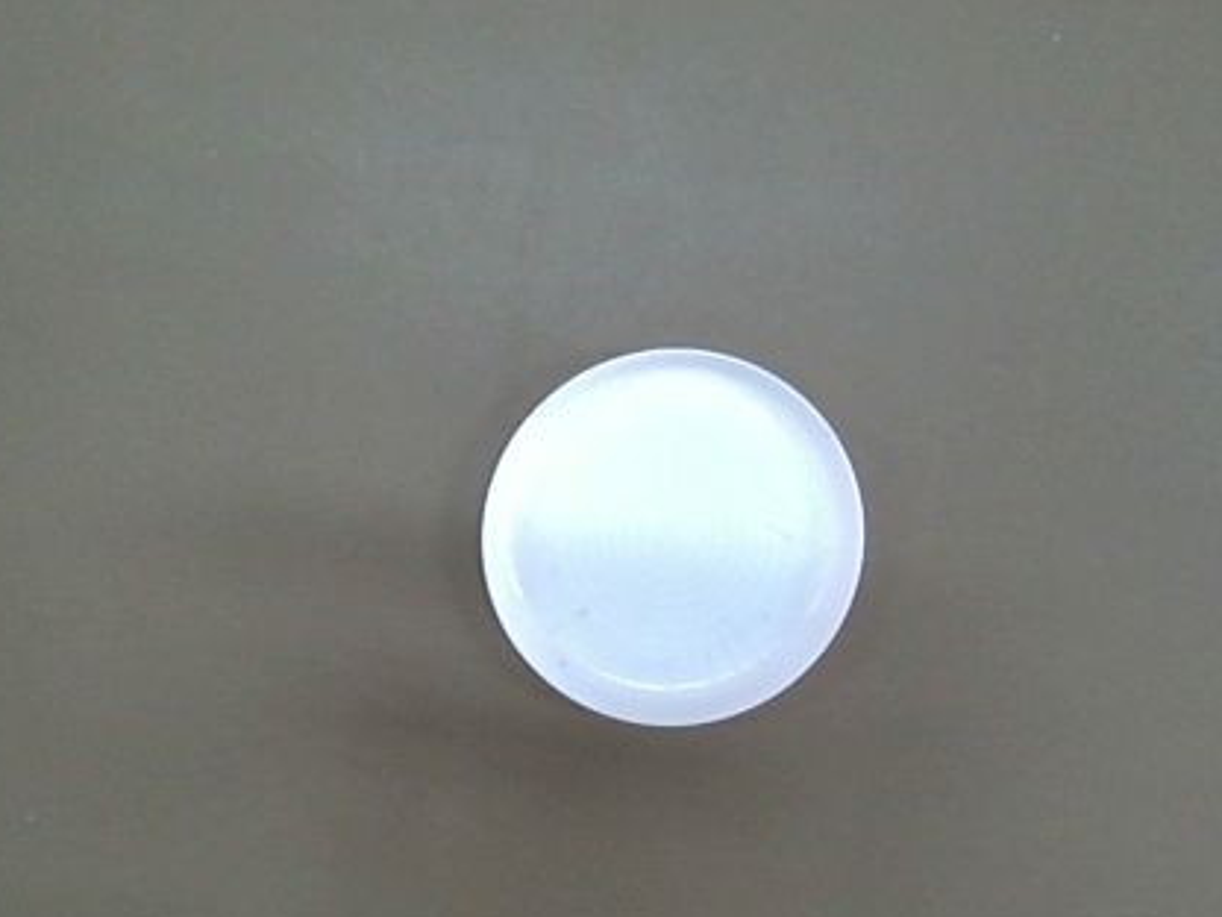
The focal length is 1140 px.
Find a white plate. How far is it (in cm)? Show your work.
Position in the image: (671, 506)
Opposite edges: (483, 537), (862, 537)
Size in pixels = 862 - 483 = 379 px
Real size: about 18.4 cm
Depth = focal length * real size / size in pixels = 1140 * 18.4 / 379 = 55.3 cm
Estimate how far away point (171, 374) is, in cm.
54.9
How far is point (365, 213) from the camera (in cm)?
53.6
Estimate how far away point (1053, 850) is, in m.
0.600
